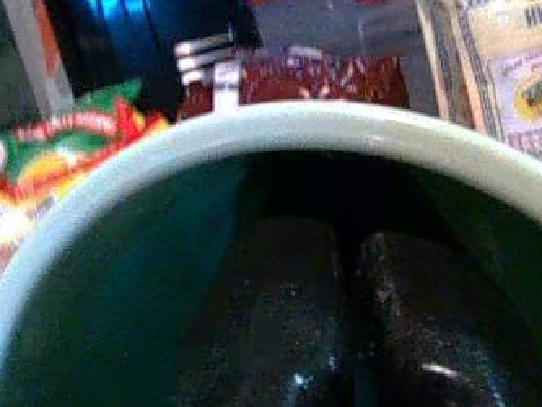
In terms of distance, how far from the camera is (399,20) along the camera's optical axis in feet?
1.53

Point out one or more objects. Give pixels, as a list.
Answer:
- pale green cup [114, 282]

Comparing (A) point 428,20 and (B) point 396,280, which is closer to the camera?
(B) point 396,280

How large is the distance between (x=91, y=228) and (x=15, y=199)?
38.3cm

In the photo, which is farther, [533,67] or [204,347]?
[533,67]

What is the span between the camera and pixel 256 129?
2.57 inches

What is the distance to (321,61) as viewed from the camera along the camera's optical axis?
0.43m

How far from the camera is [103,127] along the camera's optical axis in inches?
19.75

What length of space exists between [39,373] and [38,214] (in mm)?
355

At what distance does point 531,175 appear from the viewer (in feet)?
0.20

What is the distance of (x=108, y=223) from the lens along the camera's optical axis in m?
0.07

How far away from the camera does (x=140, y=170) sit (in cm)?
6.9

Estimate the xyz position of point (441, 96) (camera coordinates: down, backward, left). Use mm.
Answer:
(-67, -401, -106)

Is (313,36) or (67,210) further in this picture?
(313,36)

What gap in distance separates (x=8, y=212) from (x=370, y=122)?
393mm

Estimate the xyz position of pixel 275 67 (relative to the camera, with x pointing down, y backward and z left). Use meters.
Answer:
(-0.092, -0.435, -0.003)

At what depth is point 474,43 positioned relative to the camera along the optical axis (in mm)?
340

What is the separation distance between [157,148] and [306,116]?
0.02 m
